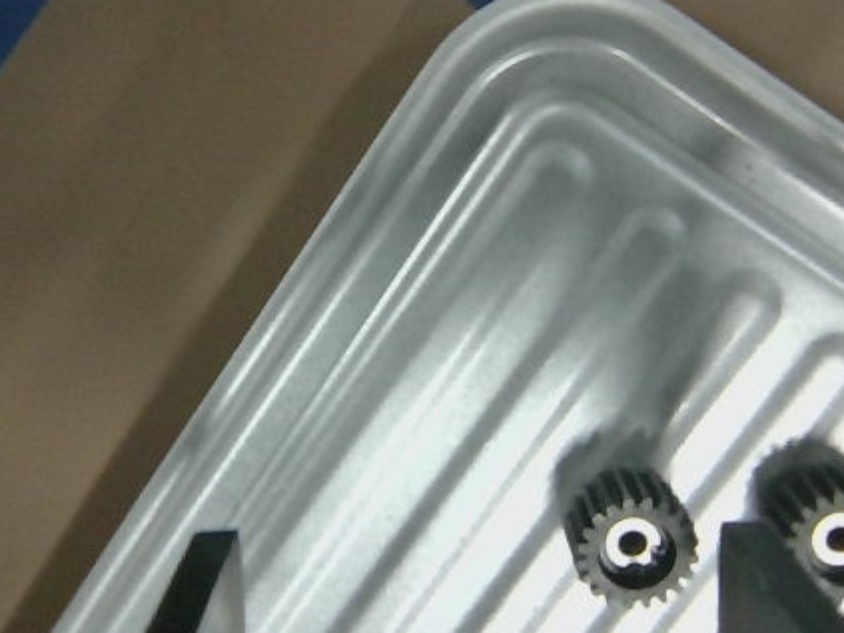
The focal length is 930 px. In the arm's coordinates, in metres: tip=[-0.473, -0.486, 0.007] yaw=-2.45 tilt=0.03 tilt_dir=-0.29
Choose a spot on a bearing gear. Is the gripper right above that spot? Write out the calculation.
Bearing gear: pixel (631, 540)
Going straight down, the gripper lands at: (472, 537)
Offset right in the picture ~ 0.028 m
Offset up in the picture ~ 0.002 m
Picture right, in the arm's axes = (cos(yaw), sin(yaw)) = (cos(-2.45), sin(-2.45)) = (-0.770, -0.638)
Picture up, in the arm's axes = (-sin(yaw), cos(yaw)) = (0.638, -0.770)
Move = offset right * picture right + offset up * picture up = 0.028 * (-0.770, -0.638) + 0.002 * (0.638, -0.770) = (-0.020, -0.019) m
Target = tip + move = (-0.473, -0.486) + (-0.020, -0.019) = (-0.493, -0.505) m
Distance to move = sqrt((-0.020)**2 + (-0.019)**2) = 0.028 m
Lined up (within 0.02 m)? 0.028 >= 0.02, so no
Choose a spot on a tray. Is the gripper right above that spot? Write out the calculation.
Tray: pixel (423, 216)
Going straight down, the gripper lands at: (472, 537)
Offset right in the picture ~ -0.007 m
Offset up in the picture ~ 0.059 m
Picture right, in the arm's axes = (cos(yaw), sin(yaw)) = (cos(-2.45), sin(-2.45)) = (-0.770, -0.638)
Picture up, in the arm's axes = (-sin(yaw), cos(yaw)) = (0.638, -0.770)
Move = offset right * picture right + offset up * picture up = -0.007 * (-0.770, -0.638) + 0.059 * (0.638, -0.770) = (0.043, -0.041) m
Target = tip + move = (-0.473, -0.486) + (0.043, -0.041) = (-0.430, -0.527) m
Distance to move = sqrt(0.043**2 + (-0.041)**2) = 0.059 m
Lined up (within 0.02 m)? 0.059 >= 0.02, so no
